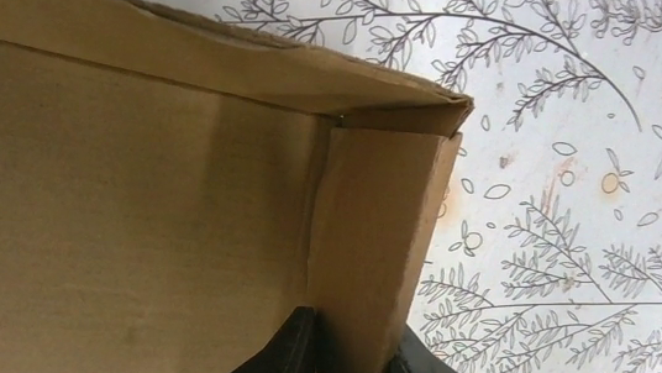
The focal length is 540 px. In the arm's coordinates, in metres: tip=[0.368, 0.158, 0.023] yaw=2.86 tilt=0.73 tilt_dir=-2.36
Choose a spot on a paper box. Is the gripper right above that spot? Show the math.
Paper box: at (125, 176)
Where the gripper would land: (320, 299)
Error right in the image ≈ -0.054 m
Error up in the image ≈ 0.042 m
Image right, in the arm's axes = (cos(yaw), sin(yaw)) = (cos(2.86), sin(2.86)) = (-0.961, 0.278)
Image up, in the arm's axes = (-sin(yaw), cos(yaw)) = (-0.278, -0.961)
Move = error right · image right + error up · image up = -0.054 · (-0.961, 0.278) + 0.042 · (-0.278, -0.961) = (0.040, -0.055) m
Goal = tip + move = (0.368, 0.158) + (0.040, -0.055) = (0.408, 0.103) m
Distance to move = √(0.040² + (-0.055)²) = 0.068 m
Lined up (within 0.02 m)? 0.068 ≥ 0.02, so no
